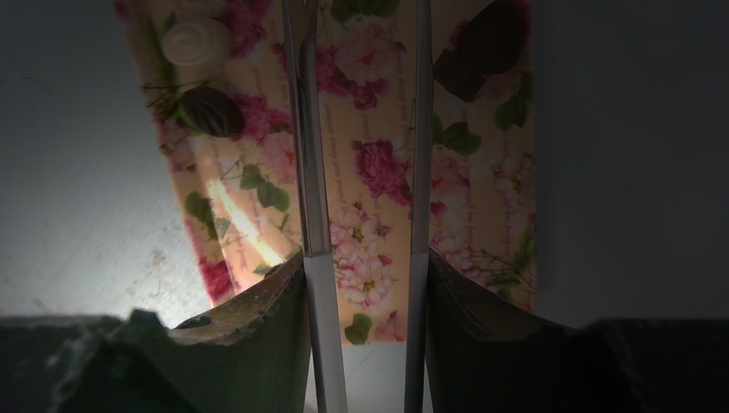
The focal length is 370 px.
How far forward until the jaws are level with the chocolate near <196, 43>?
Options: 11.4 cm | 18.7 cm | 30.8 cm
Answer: 11.4 cm
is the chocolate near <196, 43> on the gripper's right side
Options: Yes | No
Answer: No
